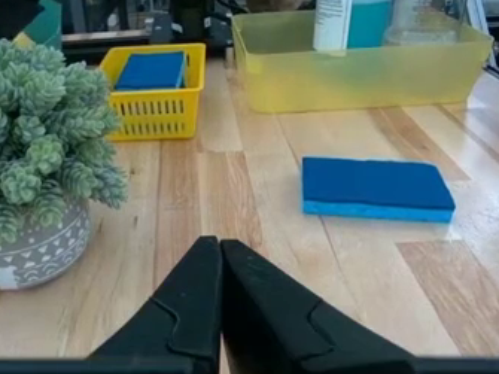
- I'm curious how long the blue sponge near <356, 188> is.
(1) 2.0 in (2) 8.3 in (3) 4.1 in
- (3) 4.1 in
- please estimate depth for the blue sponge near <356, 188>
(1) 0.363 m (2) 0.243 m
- (1) 0.363 m
